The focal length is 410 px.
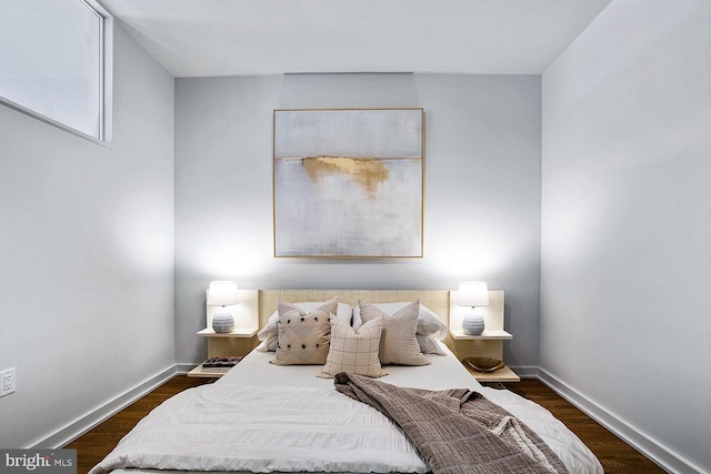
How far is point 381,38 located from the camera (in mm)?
3029

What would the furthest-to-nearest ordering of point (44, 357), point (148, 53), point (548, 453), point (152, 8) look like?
point (148, 53) → point (152, 8) → point (44, 357) → point (548, 453)

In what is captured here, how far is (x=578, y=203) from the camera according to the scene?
3.02 meters

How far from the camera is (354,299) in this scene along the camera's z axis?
11.6 ft

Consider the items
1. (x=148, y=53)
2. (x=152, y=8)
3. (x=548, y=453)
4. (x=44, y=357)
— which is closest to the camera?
(x=548, y=453)

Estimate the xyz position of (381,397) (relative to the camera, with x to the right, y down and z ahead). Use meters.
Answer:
(0.11, 0.71, 1.81)

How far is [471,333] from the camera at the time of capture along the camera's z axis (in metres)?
3.28

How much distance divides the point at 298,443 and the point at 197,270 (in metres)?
2.54

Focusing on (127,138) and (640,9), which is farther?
(127,138)

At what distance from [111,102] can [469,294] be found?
9.67 ft

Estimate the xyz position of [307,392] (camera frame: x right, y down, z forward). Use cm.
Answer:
(-24, 76, 203)

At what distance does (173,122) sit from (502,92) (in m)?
2.93

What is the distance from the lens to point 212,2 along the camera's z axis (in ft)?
8.55

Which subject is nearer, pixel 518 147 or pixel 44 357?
pixel 44 357

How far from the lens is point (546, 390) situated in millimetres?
3307

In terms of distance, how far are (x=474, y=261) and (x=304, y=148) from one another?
1.79m

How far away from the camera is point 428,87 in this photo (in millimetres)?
3641

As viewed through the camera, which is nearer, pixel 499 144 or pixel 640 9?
pixel 640 9

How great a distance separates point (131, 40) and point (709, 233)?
12.3ft

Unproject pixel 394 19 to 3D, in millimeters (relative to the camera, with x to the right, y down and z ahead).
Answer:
(266, -1467, 2787)

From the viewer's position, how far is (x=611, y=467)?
7.12ft

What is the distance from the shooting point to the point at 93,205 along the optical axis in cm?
260

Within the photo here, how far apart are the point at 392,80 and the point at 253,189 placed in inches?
61.3
